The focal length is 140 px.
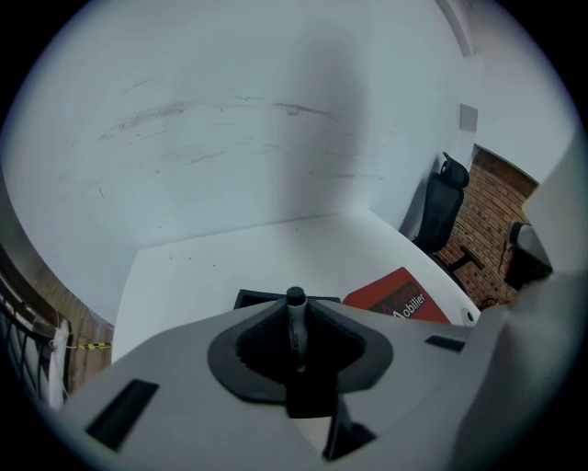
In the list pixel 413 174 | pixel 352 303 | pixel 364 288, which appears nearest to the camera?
pixel 352 303

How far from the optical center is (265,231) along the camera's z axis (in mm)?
356

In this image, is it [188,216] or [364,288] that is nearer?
[364,288]

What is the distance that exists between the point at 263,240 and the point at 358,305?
24.3 centimetres

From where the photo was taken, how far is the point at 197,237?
1.010ft

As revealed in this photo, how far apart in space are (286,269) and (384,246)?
0.977 ft

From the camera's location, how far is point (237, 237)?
12.78 inches

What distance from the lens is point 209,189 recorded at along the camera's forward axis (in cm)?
26.3

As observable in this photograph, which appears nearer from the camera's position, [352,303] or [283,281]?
[352,303]

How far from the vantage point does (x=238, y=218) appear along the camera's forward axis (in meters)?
0.333

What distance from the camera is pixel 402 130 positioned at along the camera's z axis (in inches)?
14.11

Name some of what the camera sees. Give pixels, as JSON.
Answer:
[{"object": "pen holder", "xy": [257, 297]}]

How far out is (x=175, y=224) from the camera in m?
0.268

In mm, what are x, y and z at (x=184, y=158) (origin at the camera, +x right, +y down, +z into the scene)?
(-212, -145, 206)

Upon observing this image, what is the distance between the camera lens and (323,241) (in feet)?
1.151

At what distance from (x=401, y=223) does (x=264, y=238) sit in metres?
0.938

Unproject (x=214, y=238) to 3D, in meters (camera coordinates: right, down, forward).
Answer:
(-0.196, 0.012, 0.312)

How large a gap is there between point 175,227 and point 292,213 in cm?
31.0
